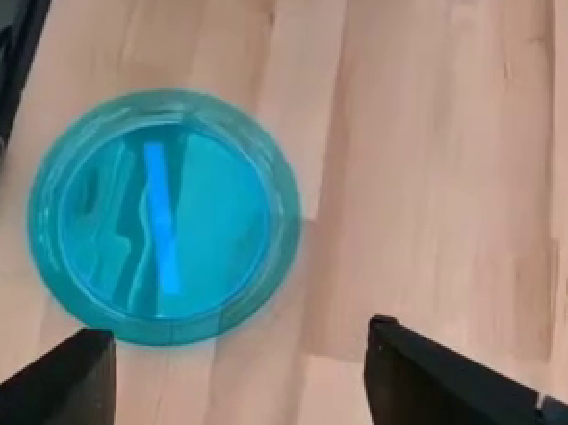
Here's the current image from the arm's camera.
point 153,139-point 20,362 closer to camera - Point 20,362
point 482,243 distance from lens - 39.9 cm
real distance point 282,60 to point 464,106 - 12.4 cm
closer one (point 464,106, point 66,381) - Point 66,381
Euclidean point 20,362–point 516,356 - 28.4 cm
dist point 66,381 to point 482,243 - 35.6 cm
